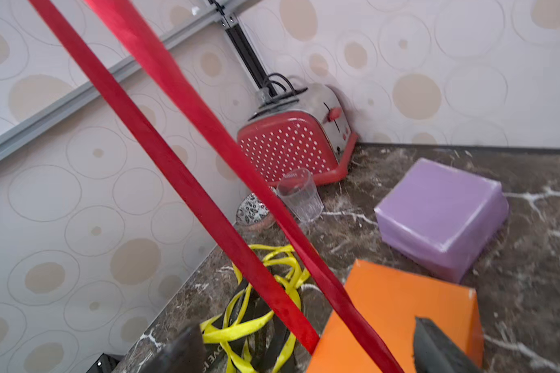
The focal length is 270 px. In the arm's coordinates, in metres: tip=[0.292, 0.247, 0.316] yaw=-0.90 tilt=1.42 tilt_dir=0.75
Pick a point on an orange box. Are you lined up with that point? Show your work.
Orange box: at (404, 309)
Going straight down, the gripper lands: below the picture
Gap right in the picture ≈ 0.010 m
Gap up in the picture ≈ 0.109 m
Picture right, in the arm's axes = (cos(yaw), sin(yaw)) = (cos(-0.90), sin(-0.90)) = (0.622, -0.783)
Picture up, in the arm's axes = (-sin(yaw), cos(yaw)) = (0.783, 0.622)
Move = gap right · picture right + gap up · picture up = 0.010 · (0.622, -0.783) + 0.109 · (0.783, 0.622) = (0.092, 0.060) m
Target = tip + move = (0.292, 0.247) + (0.092, 0.060) = (0.384, 0.307) m
Length of the move = √(0.092² + 0.060²) = 0.110 m
Lined up (within 0.02 m)? 0.110 ≥ 0.02, so no
